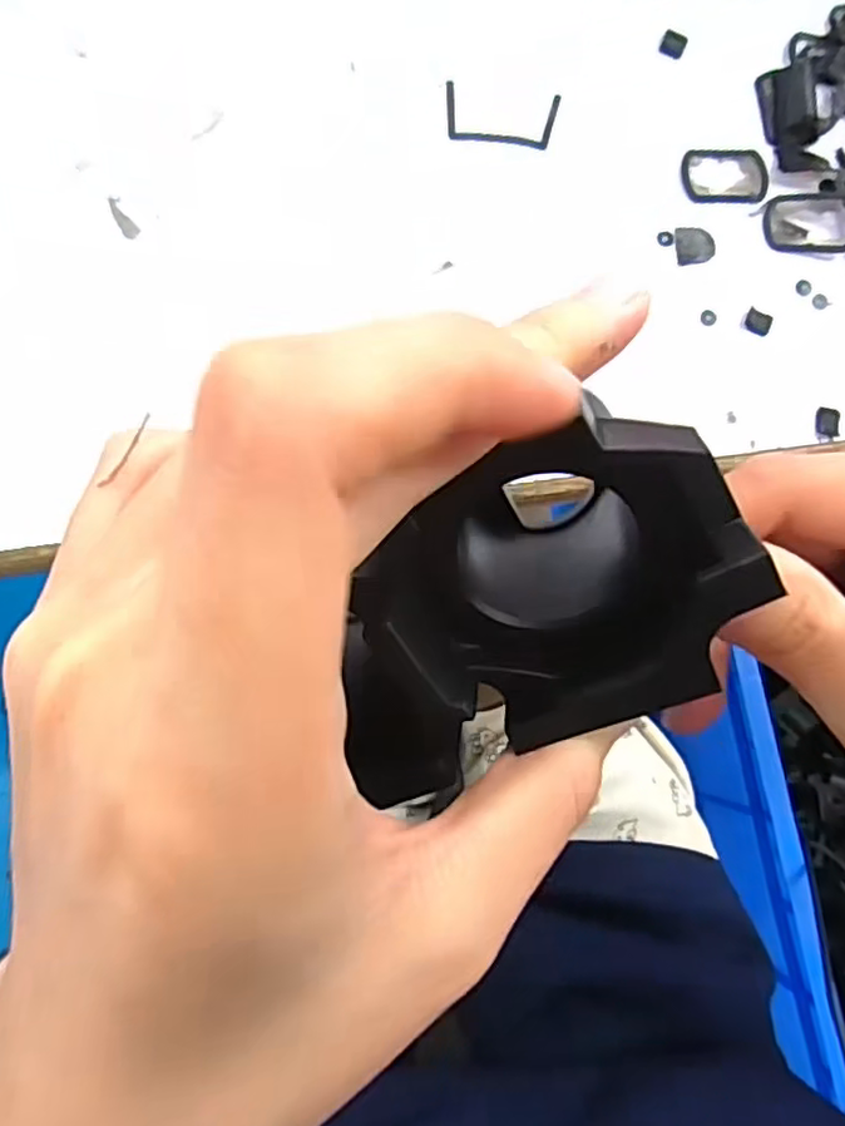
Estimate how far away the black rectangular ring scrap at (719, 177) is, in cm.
21.1
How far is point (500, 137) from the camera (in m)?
0.207
